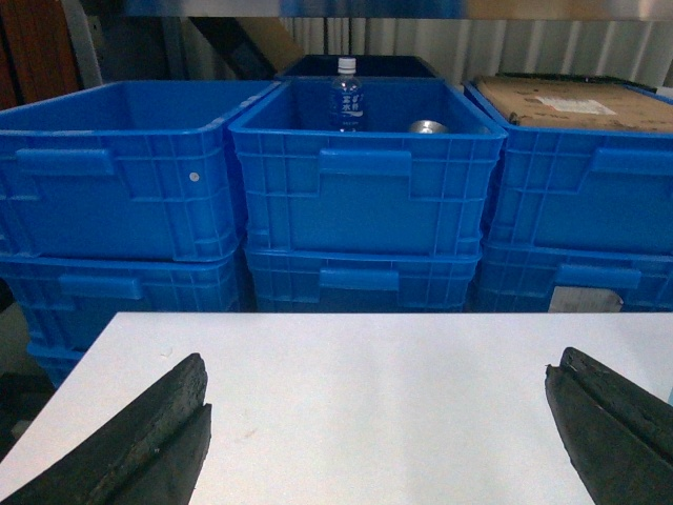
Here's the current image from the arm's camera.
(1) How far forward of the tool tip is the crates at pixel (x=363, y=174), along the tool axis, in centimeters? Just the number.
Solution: 38.4
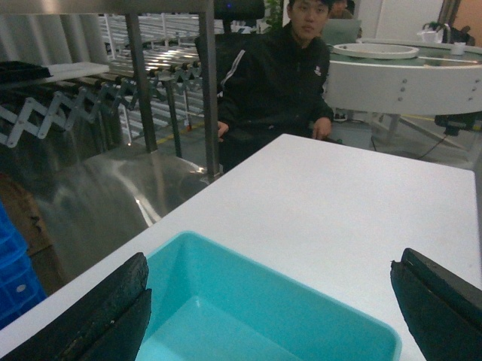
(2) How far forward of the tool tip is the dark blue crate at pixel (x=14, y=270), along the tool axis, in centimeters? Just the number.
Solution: 21.8
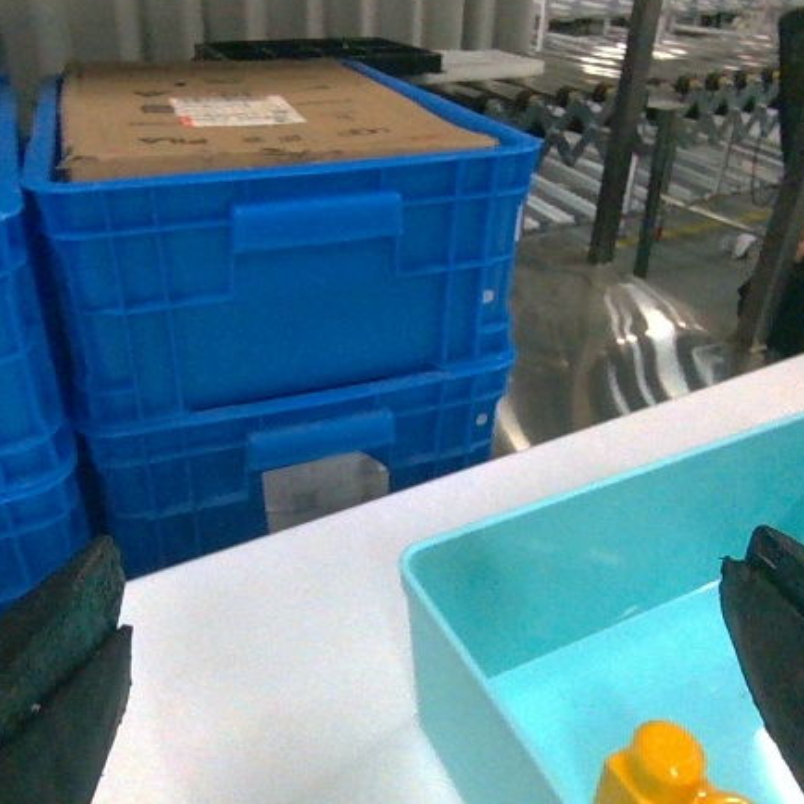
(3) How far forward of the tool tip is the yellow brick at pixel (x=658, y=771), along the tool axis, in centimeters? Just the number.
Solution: 8.5
